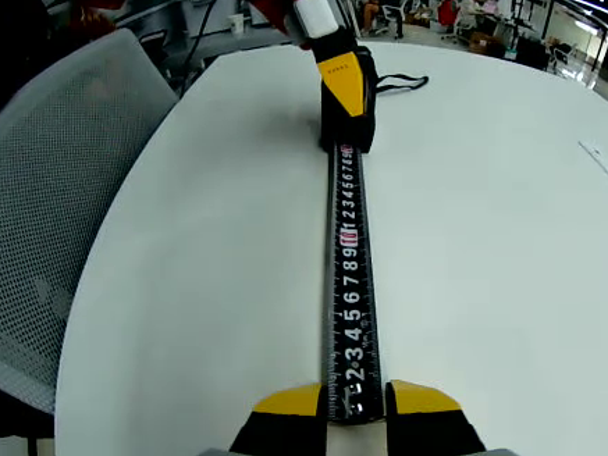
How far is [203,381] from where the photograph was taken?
0.131 metres

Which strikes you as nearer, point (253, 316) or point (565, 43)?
point (253, 316)

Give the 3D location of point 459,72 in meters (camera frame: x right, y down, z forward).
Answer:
(0.268, -0.292, 0.428)

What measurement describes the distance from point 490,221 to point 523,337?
0.302 feet

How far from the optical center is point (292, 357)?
5.38 inches

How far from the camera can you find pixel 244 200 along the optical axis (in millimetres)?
218

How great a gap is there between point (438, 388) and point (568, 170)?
0.297 metres

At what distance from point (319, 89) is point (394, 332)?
324 mm

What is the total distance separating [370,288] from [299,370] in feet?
0.182

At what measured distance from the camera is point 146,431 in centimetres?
11.1

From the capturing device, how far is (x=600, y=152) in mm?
259

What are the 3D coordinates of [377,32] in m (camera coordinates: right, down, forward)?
(0.917, -2.874, 3.508)

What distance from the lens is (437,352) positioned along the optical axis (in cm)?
12.9

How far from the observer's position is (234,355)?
140 millimetres

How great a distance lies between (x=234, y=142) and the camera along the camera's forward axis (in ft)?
0.916

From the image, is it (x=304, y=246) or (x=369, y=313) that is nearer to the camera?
(x=369, y=313)

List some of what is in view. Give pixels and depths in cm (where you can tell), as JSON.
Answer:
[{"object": "blade", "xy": [351, 278], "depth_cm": 14.9}, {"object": "grey mesh chair", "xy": [7, 235]}]

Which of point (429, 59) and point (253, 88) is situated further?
point (429, 59)
